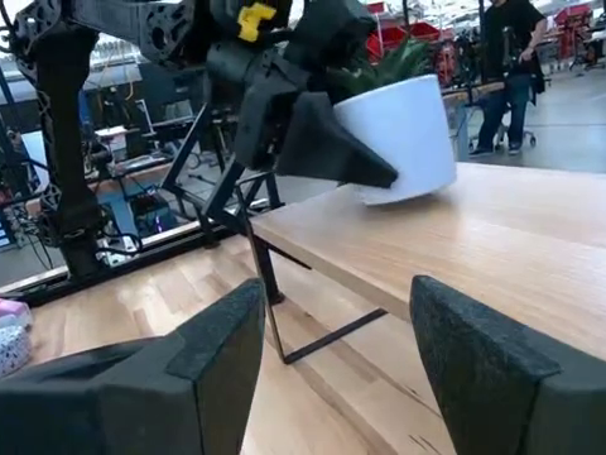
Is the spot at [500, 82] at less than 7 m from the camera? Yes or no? yes
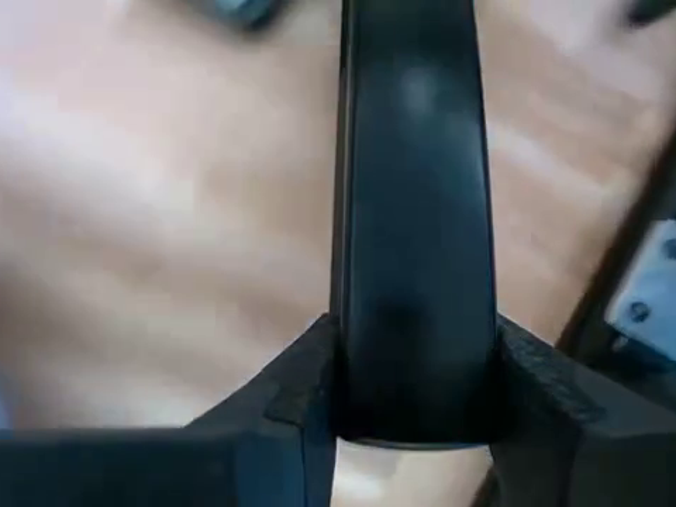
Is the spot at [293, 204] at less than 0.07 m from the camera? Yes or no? no
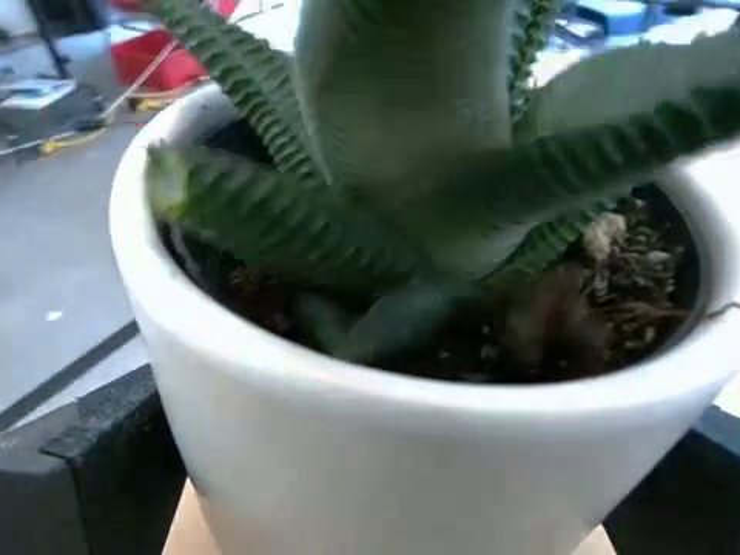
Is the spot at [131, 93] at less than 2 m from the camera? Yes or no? no
